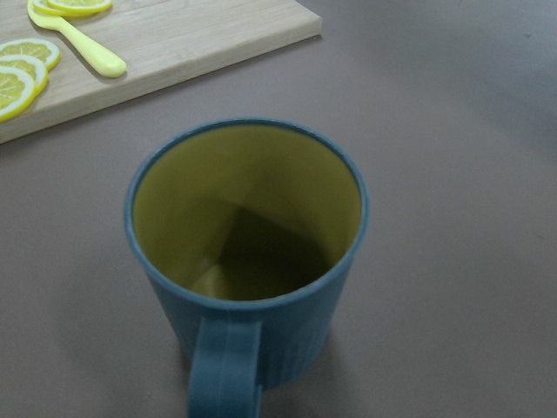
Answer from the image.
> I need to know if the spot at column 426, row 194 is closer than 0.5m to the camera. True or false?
True
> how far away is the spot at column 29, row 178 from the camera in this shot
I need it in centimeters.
Close to 26.5cm.
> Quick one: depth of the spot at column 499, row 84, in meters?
0.358m, roughly.
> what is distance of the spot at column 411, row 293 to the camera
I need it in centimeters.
22.4cm from the camera.
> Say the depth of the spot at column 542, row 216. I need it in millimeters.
Estimated at 263mm.
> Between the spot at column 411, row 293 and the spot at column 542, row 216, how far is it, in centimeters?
Approximately 11.4cm.
